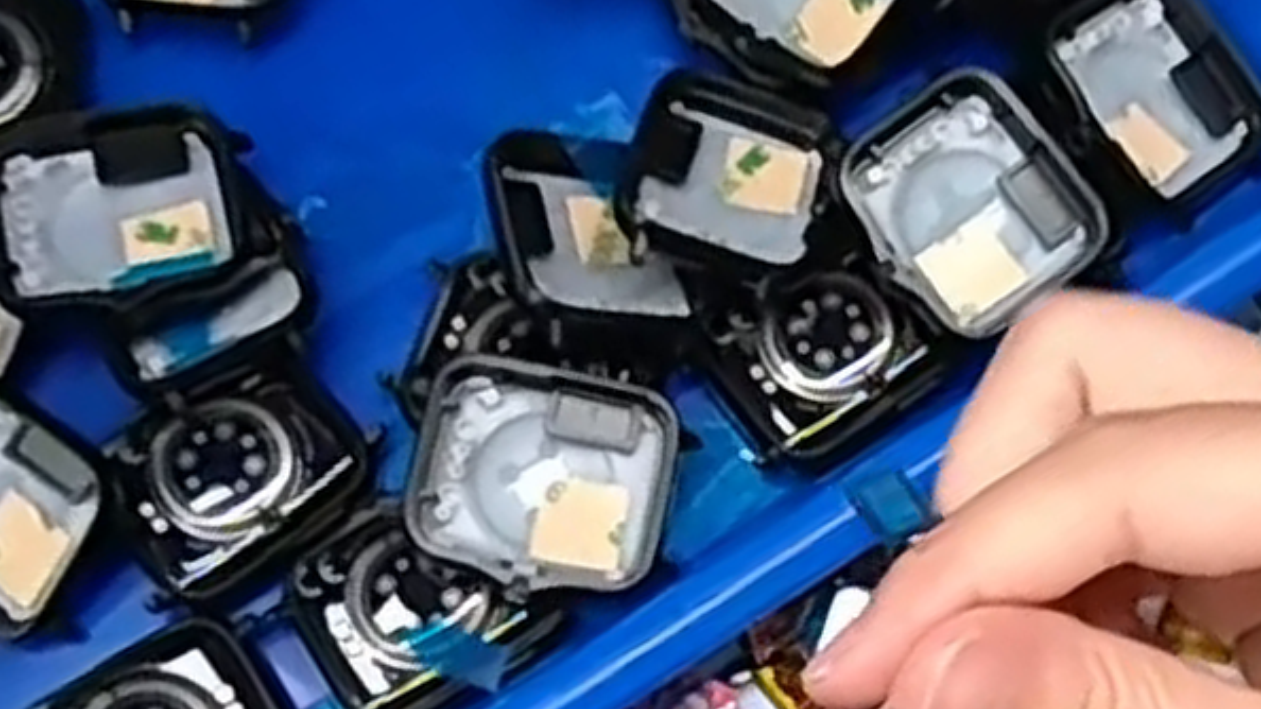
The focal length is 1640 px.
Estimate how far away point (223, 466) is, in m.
0.275
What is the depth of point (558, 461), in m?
0.270
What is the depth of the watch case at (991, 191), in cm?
29.3
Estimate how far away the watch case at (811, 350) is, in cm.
28.7
